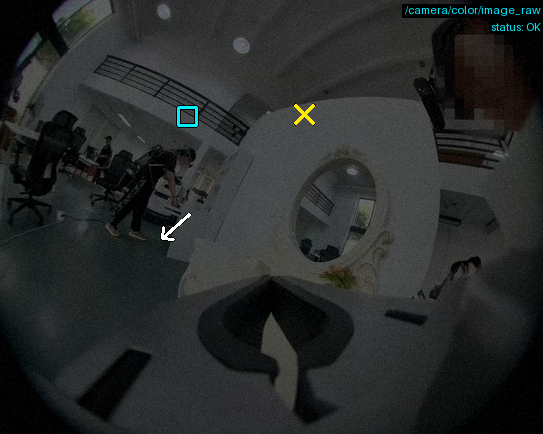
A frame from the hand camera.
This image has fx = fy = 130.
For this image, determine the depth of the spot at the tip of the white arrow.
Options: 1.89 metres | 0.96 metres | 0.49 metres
1.89 metres
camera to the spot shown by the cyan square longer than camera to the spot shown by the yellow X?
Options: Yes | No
Yes
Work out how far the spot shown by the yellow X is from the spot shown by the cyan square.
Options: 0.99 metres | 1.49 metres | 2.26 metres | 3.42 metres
3.42 metres
